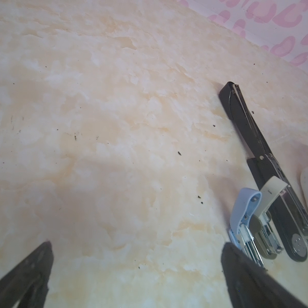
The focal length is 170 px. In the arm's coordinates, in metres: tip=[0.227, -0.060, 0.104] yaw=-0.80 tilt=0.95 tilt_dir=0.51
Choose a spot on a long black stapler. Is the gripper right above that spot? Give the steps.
Long black stapler: at (253, 133)
Spot straight below the gripper: (102, 248)
Gap right in the image ≈ 0.237 m
Gap up in the image ≈ 0.156 m
Image right, in the arm's axes = (cos(yaw), sin(yaw)) = (cos(-0.80), sin(-0.80)) = (0.697, -0.717)
Image up, in the arm's axes = (-sin(yaw), cos(yaw)) = (0.717, 0.697)
Move = gap right × image right + gap up × image up = 0.237 × (0.697, -0.717) + 0.156 × (0.717, 0.697) = (0.277, -0.061) m
Target = tip + move = (0.227, -0.060) + (0.277, -0.061) = (0.504, -0.121) m
Distance to move = √(0.277² + (-0.061)²) = 0.284 m
Lined up (within 0.02 m)? 0.284 ≥ 0.02, so no
